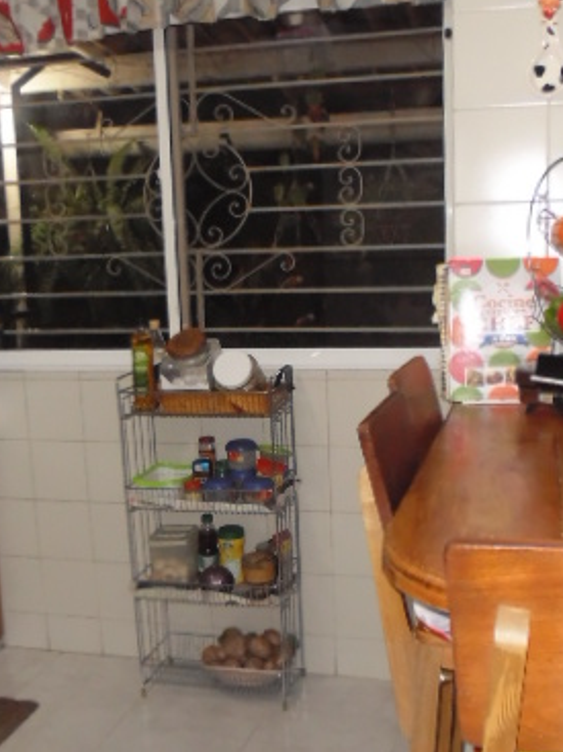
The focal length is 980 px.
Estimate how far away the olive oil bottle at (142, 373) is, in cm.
293.7
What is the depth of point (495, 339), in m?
2.196
